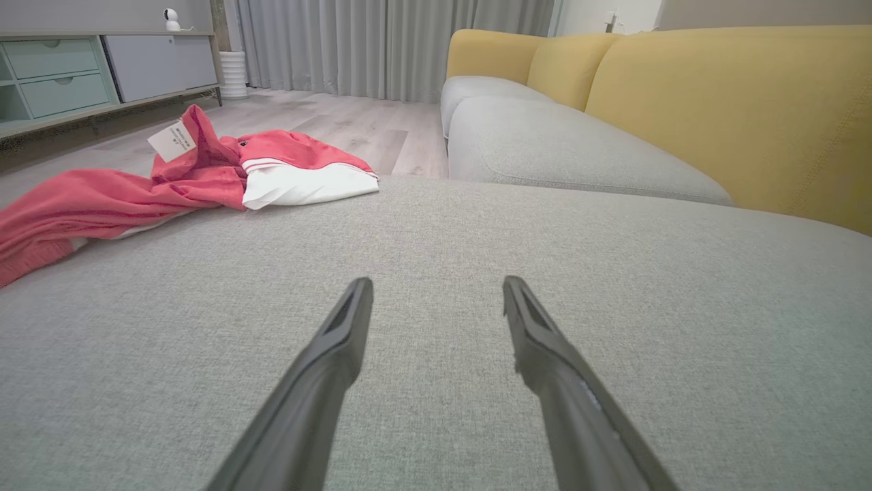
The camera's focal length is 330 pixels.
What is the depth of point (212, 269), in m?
0.24
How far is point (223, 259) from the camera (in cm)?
25.7
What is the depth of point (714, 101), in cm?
79.0
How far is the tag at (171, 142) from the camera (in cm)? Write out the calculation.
Physical size ≈ 3.1 cm
Edge pixels: (157, 150), (189, 133)
Apparent size = √((189 − 157)² + (150 − 133)²) = 36 px
Depth = focal length × physical size / apparent size = 330 × 3.1 / 36 = 28.4 cm
